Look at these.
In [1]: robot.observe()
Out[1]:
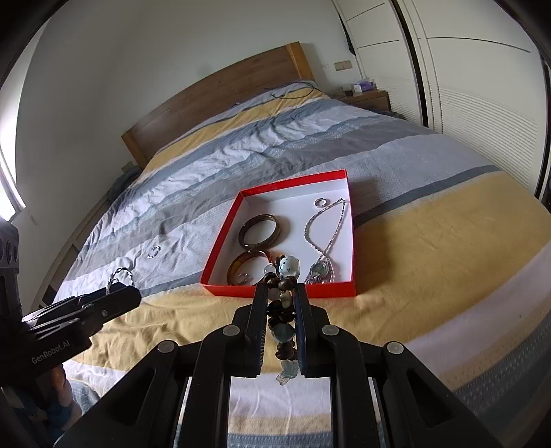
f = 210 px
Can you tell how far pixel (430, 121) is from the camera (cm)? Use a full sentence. In this image, the depth of pixel (430, 121) is roughly 100.7 centimetres.
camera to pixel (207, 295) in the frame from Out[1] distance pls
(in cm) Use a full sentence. The camera is separated from pixel (207, 295) in the frame from Out[1] by 29.8 centimetres.
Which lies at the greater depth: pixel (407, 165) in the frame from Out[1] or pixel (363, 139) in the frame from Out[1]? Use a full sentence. Of the two, pixel (407, 165) in the frame from Out[1] and pixel (363, 139) in the frame from Out[1], the farther is pixel (363, 139) in the frame from Out[1].
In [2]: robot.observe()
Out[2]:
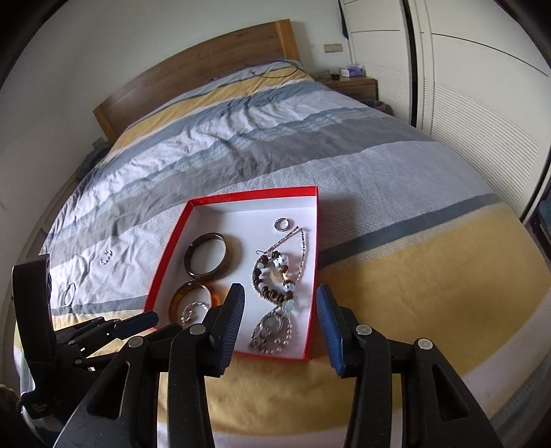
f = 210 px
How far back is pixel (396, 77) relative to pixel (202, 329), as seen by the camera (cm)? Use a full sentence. Measured from the camera, pixel (396, 77) sits behind pixel (202, 329) by 88.4 centimetres.
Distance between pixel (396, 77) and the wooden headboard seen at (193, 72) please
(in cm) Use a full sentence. Measured in 3D, the distance from pixel (396, 77) to the wooden headboard seen at (193, 72) is 150.6 centimetres.
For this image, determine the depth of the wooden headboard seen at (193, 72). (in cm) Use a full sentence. The camera is separated from the wooden headboard seen at (193, 72) by 120.9 centimetres.
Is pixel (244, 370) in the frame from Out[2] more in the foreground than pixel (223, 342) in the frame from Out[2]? no
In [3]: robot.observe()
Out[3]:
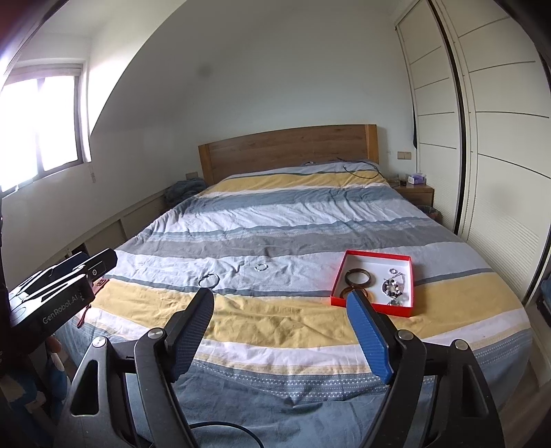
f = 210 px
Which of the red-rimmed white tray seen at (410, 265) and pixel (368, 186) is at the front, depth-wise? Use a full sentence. The nearer to the camera, of the red-rimmed white tray seen at (410, 265) and pixel (368, 186), is the red-rimmed white tray seen at (410, 265).
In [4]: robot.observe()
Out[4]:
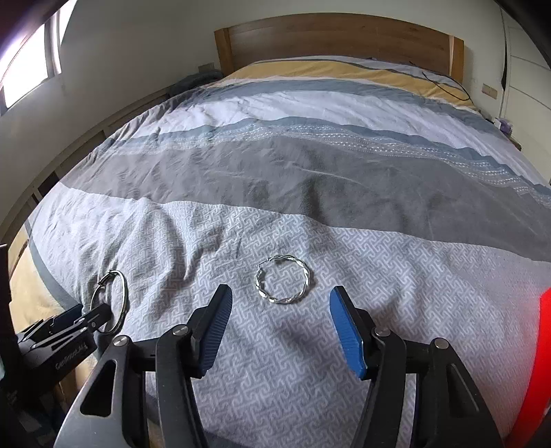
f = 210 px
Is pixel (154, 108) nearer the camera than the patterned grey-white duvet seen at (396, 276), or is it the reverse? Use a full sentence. Pixel (154, 108) and the patterned grey-white duvet seen at (396, 276) differ in depth, and the closer of them is the patterned grey-white duvet seen at (396, 276).
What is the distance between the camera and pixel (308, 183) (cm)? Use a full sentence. Pixel (308, 183) sits 21.5 centimetres from the camera.
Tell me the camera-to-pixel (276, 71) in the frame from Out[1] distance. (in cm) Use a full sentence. The depth of pixel (276, 71) in the frame from Out[1] is 139.6 centimetres.
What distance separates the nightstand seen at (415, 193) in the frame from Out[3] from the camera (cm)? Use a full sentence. The camera is separated from the nightstand seen at (415, 193) in the frame from Out[3] by 166.8 centimetres.
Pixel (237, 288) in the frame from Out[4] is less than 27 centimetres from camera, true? yes
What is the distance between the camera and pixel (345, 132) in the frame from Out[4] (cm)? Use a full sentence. The camera sees pixel (345, 132) in the frame from Out[4] at a depth of 30.6 centimetres.
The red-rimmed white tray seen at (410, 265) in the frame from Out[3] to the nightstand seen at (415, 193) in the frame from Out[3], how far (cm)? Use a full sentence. The nightstand seen at (415, 193) in the frame from Out[3] lies at a distance from the red-rimmed white tray seen at (410, 265) in the frame from Out[3] of about 152.2 centimetres.
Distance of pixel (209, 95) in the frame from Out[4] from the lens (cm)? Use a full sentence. Relative to the camera, pixel (209, 95) in the frame from Out[4] sits at a depth of 83.3 centimetres.
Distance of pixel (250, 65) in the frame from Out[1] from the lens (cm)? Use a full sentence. Along the camera's viewing axis, pixel (250, 65) in the frame from Out[1] is 134.2 centimetres out.
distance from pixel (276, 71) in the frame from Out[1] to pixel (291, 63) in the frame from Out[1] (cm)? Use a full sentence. The real-world distance between pixel (276, 71) in the frame from Out[1] and pixel (291, 63) in the frame from Out[1] is approximately 15.3 centimetres.
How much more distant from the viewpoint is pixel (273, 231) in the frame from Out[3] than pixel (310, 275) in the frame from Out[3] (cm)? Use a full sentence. Along the optical axis, pixel (273, 231) in the frame from Out[3] is offset behind pixel (310, 275) in the frame from Out[3] by 30.4 centimetres.
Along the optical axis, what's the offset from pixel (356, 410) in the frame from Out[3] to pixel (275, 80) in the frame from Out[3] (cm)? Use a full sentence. Behind pixel (356, 410) in the frame from Out[3], at a greater camera distance, sits pixel (275, 80) in the frame from Out[3], by 150.8 centimetres.
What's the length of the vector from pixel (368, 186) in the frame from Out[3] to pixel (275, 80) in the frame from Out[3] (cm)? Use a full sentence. Measured point to point, pixel (368, 186) in the frame from Out[3] and pixel (275, 80) in the frame from Out[3] are 143.6 centimetres apart.
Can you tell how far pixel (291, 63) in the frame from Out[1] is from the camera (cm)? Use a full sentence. The depth of pixel (291, 63) in the frame from Out[1] is 135.6 centimetres.
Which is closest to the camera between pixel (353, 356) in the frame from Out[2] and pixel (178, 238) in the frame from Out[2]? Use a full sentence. Of the two, pixel (353, 356) in the frame from Out[2] and pixel (178, 238) in the frame from Out[2], the one nearest the camera is pixel (353, 356) in the frame from Out[2].
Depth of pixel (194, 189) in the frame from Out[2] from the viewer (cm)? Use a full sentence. Along the camera's viewing axis, pixel (194, 189) in the frame from Out[2] is 40.9 centimetres out.
